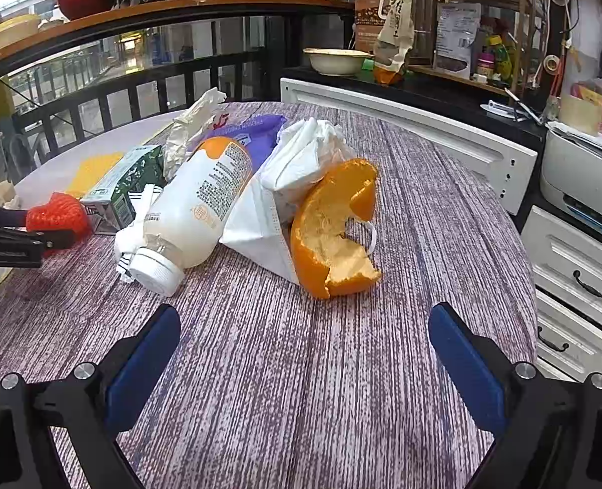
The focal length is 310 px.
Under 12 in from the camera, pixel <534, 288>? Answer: Yep
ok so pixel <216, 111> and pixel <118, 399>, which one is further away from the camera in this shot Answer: pixel <216, 111>
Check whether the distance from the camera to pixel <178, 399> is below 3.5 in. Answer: Nope
